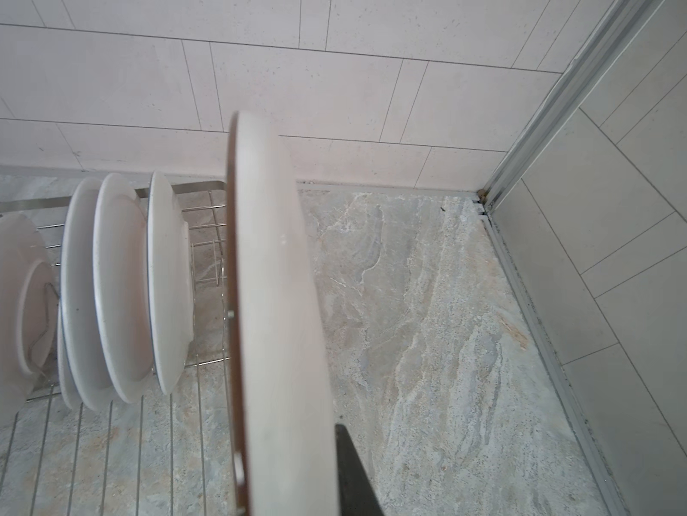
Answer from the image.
Please tell me the depth of the surface at (x=201, y=32) as seen from the camera. Answer in a sentence.
=> In this image, the depth of the surface at (x=201, y=32) is roughly 38.5cm.
The surface at (x=373, y=268): more than 86cm from the lens or not?
=> No.
I'm wondering how far the surface at (x=395, y=477) is from the surface at (x=201, y=32). Answer in a sentence.
=> The actual distance between the surface at (x=201, y=32) and the surface at (x=395, y=477) is close to 57.0cm.
Is the surface at (x=510, y=222) farther from the camera than the surface at (x=170, y=260), or is it the other way around? Answer in a sentence.
=> Of the surface at (x=510, y=222) and the surface at (x=170, y=260), the more remote from the camera is the surface at (x=510, y=222).
What is the distance between the surface at (x=373, y=268) and the surface at (x=508, y=32), measured point to point? Answer in a sentence.
=> distance from the surface at (x=373, y=268) to the surface at (x=508, y=32) is roughly 34.6cm
Does the surface at (x=508, y=32) appear deeper in the image than the surface at (x=395, y=477)?
=> Yes.
Let me know the depth of the surface at (x=492, y=466). Answer in a sentence.
=> The estimated depth of the surface at (x=492, y=466) from the camera is 34.3cm.
